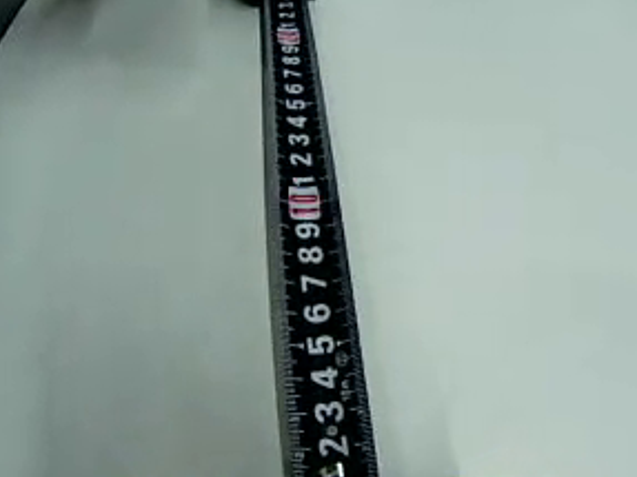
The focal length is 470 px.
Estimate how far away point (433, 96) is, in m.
0.192
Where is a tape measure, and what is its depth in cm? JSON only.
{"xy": [329, 440], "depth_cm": 12.5}
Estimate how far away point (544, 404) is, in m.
0.135
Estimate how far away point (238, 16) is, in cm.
22.9
